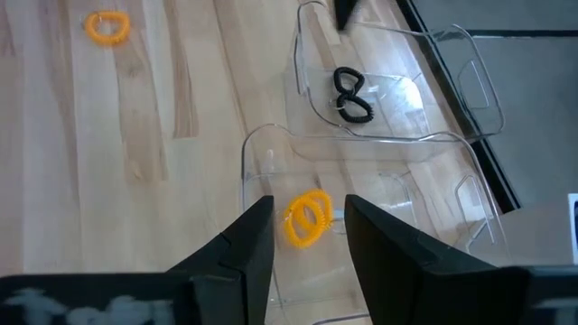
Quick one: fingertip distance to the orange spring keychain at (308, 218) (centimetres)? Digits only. 23.7
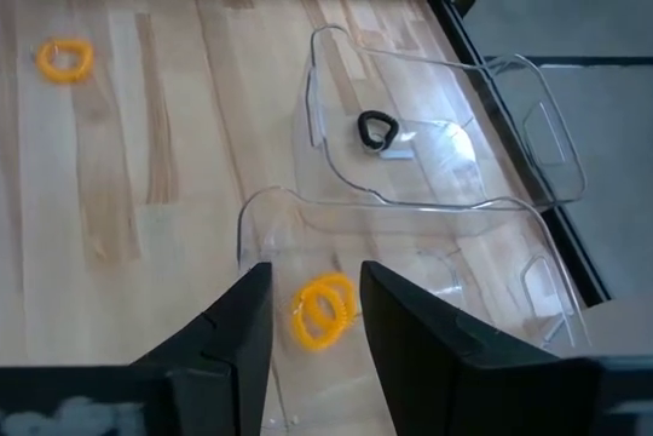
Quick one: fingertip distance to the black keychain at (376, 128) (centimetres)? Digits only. 37.4
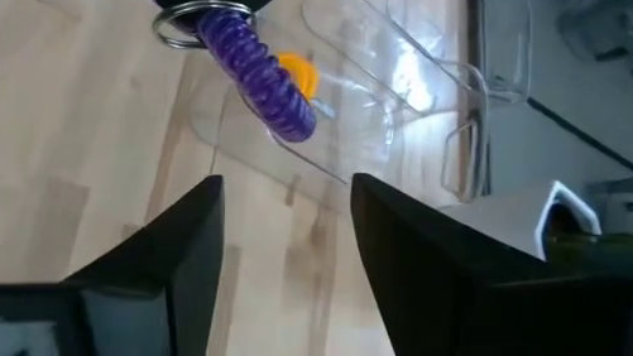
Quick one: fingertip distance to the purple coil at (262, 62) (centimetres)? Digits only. 4.2
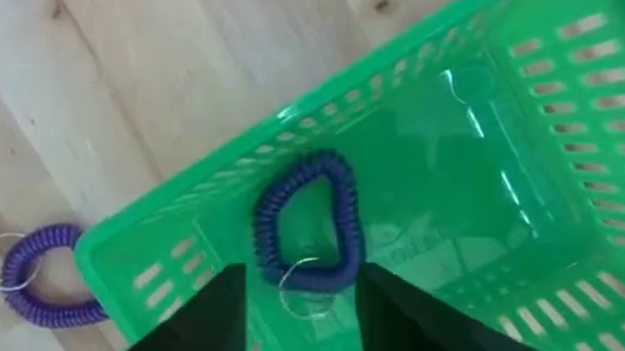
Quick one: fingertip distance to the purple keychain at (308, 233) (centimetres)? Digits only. 6.8
